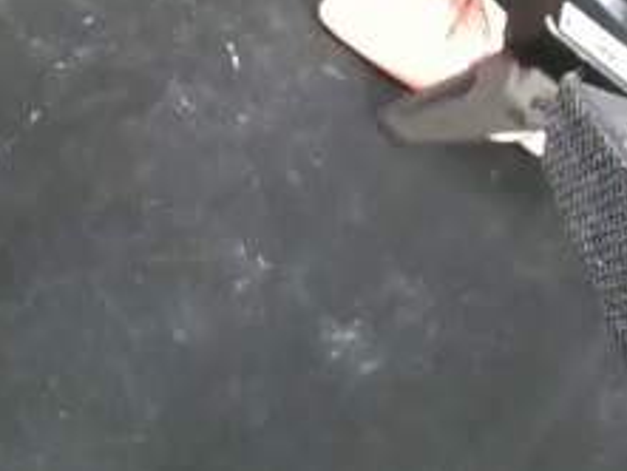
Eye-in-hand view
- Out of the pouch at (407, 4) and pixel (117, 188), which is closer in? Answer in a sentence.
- Out of the pouch at (407, 4) and pixel (117, 188), closest to the camera is pixel (117, 188).
